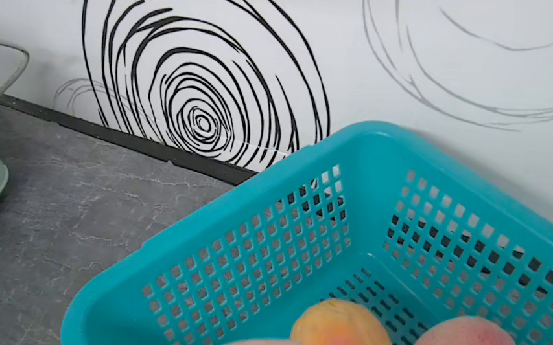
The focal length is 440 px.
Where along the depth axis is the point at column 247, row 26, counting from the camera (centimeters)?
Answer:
41 centimeters
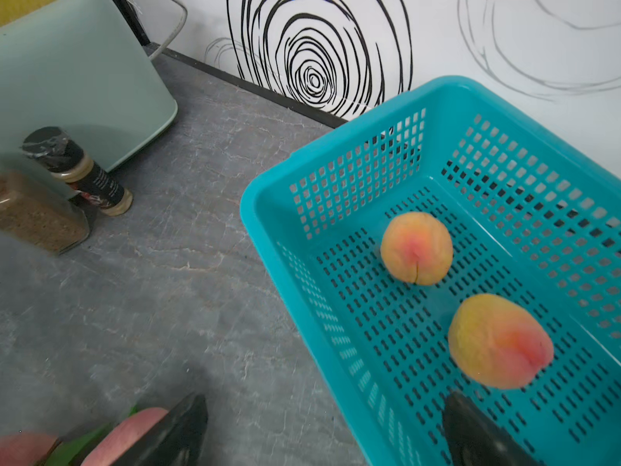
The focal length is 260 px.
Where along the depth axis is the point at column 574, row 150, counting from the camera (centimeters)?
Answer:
20 centimeters
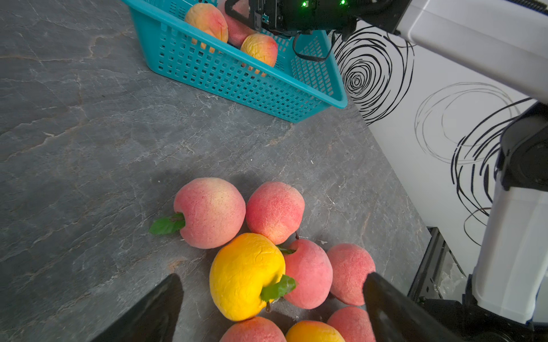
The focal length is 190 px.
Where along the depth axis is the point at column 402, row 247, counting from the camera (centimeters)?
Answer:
46 centimeters
